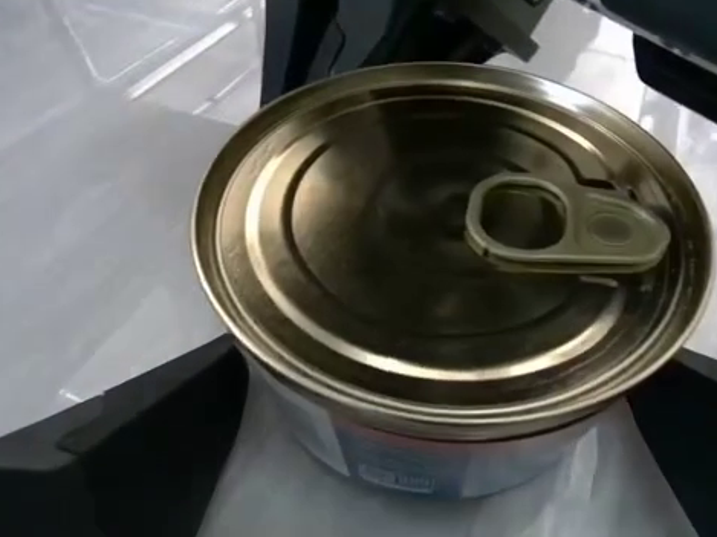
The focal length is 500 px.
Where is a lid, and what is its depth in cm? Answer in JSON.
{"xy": [416, 325], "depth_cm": 7.4}
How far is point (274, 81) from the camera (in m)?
0.126
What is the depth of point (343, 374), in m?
0.068
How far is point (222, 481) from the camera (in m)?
0.098
